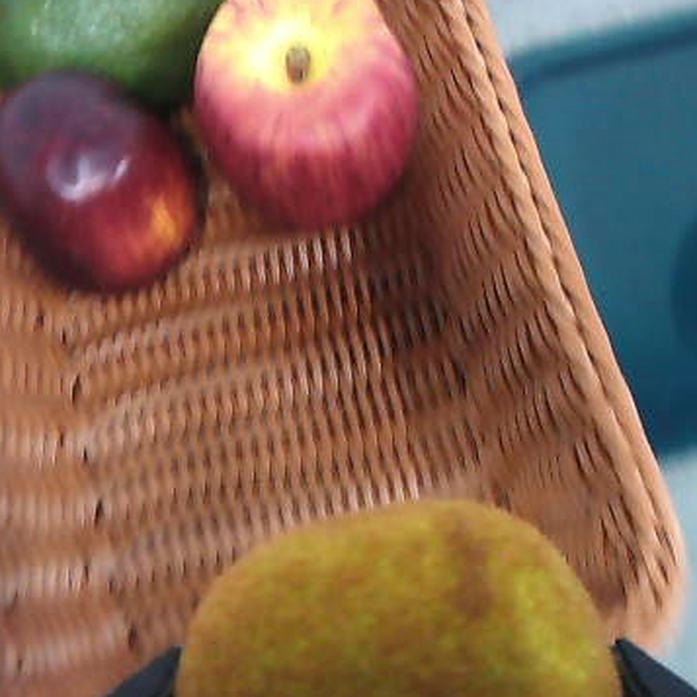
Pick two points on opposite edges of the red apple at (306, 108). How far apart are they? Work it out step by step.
Actual size ≈ 6.7 cm
Opposite edges: (196, 108), (418, 108)
Apparent size = 418 - 196 = 222 px
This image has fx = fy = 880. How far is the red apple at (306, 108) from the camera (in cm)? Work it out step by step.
Distance = focal length · actual size / apparent size = 880 · 6.7 / 222 = 26.6 cm
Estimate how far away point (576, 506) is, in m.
0.257
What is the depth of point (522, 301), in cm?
26.6
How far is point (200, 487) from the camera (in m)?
0.294
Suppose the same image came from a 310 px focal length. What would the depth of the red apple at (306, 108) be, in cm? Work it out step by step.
Distance = focal length · actual size / apparent size = 310 · 6.7 / 222 = 9.4 cm
